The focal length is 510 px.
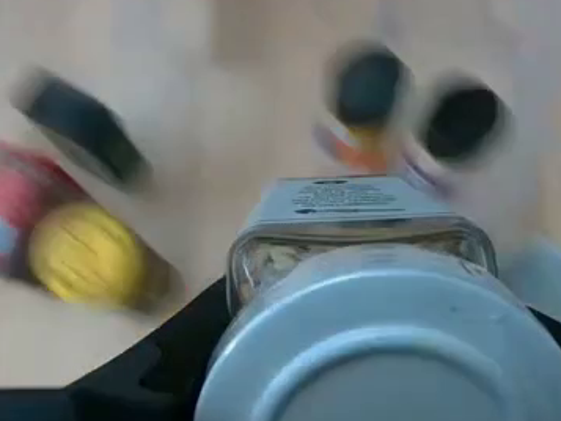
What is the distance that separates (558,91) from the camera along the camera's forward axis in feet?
1.359

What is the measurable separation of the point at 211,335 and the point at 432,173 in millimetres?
252

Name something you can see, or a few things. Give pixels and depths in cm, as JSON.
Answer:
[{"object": "silvery lid", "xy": [388, 382], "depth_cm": 6.1}]

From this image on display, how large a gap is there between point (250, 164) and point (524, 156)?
215 millimetres

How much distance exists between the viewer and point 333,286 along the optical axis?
0.204 feet

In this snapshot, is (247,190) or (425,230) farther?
(247,190)

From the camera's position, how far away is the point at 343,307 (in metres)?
0.062

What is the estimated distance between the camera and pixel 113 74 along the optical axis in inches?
16.54

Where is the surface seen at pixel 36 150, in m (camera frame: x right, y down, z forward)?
(-0.190, -0.047, 0.400)

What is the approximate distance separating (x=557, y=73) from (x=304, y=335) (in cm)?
44.4

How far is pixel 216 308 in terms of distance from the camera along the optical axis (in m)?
0.088

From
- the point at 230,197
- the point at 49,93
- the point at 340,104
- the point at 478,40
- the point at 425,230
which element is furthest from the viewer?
the point at 478,40

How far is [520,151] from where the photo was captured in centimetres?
39.8

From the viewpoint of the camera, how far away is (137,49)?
428mm

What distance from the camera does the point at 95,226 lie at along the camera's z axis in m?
0.267

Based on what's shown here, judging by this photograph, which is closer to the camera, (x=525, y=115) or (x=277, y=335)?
(x=277, y=335)

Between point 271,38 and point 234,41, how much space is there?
1.20 inches

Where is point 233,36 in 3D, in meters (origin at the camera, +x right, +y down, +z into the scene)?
(-0.040, -0.147, 0.431)
